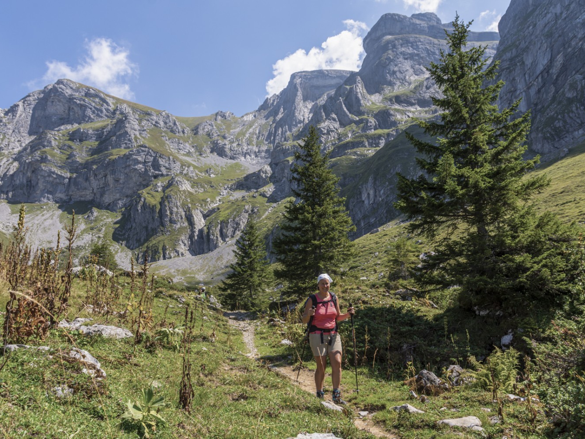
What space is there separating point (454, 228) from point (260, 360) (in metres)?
10.4

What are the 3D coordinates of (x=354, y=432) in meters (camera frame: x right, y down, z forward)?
(1.09, 3.76, 5.34)

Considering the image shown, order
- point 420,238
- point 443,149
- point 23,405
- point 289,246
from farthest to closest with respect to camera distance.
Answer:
point 420,238, point 289,246, point 443,149, point 23,405

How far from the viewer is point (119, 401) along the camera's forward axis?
15.0 feet

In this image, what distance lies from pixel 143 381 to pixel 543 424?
7129mm

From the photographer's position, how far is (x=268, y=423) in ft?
17.5

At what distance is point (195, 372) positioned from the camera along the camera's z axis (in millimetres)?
7288

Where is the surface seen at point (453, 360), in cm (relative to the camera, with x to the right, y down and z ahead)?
(533, 468, 1008)

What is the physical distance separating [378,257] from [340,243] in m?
40.8

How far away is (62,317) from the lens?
7025 mm

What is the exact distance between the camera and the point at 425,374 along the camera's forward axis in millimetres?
8951

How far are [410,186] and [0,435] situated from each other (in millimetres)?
14817

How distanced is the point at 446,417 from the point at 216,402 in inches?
194

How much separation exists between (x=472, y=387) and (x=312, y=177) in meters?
17.9

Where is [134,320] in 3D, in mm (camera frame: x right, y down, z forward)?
(-4323, 2757, 8171)

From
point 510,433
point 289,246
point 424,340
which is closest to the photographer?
point 510,433

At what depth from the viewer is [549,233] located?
1172 cm

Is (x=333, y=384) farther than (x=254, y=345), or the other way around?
(x=254, y=345)

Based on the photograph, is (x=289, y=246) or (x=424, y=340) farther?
(x=289, y=246)

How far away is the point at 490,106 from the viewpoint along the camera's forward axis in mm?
14168

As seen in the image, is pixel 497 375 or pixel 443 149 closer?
pixel 497 375

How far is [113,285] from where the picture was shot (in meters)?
10.2

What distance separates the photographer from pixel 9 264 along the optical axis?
715cm
